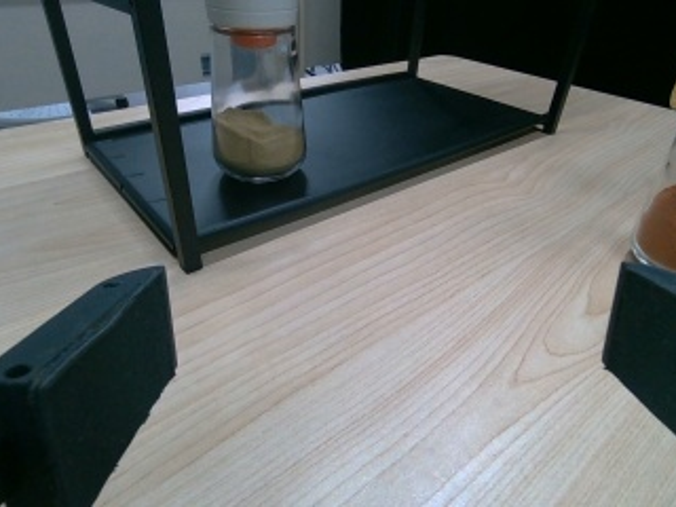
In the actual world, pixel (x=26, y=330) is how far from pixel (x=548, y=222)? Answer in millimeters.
313 mm.
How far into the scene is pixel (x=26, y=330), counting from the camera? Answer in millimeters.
216 mm.
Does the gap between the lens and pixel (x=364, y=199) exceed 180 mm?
Yes.
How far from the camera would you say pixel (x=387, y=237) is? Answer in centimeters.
29.3 cm.
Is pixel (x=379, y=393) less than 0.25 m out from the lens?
Yes.
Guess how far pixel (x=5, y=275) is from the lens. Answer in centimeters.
25.1 cm.
